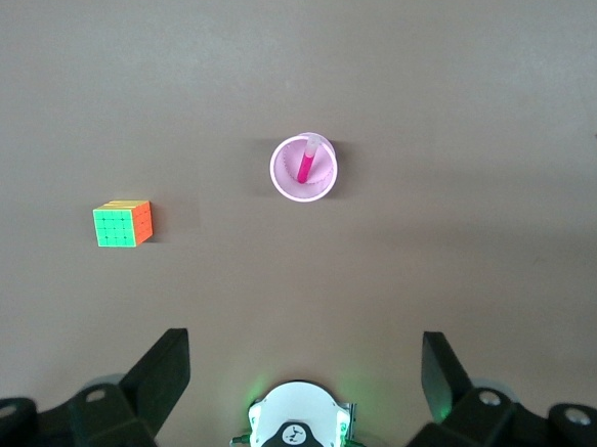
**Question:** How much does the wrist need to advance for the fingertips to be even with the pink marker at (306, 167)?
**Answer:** Something like 434 mm.

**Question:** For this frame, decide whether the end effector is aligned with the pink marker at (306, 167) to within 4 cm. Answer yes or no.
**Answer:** no

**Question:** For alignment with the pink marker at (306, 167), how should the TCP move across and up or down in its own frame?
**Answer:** Move 26 mm left and 82 mm up.

